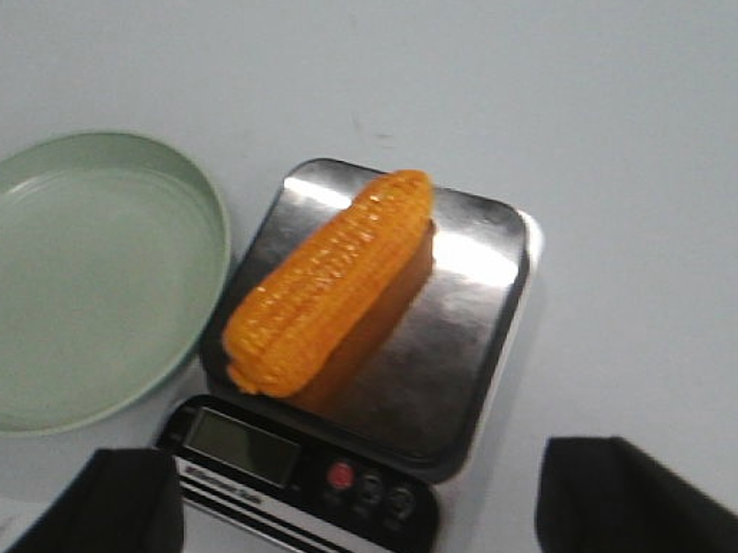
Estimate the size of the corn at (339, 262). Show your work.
Real span ≈ 13.3 cm
Opposite edges: (239, 387), (414, 171)
Span in the image = sqrt((414 - 239)^2 + (387 - 171)^2) = 278 px
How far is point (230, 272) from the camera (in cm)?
41.6
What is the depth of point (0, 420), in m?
0.375
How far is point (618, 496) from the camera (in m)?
0.095
